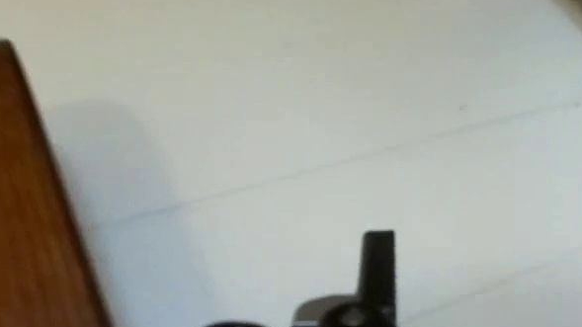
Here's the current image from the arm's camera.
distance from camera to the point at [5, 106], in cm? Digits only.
22.3
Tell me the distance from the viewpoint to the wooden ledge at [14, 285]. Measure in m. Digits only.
0.186
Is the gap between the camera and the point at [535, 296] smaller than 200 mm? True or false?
False.
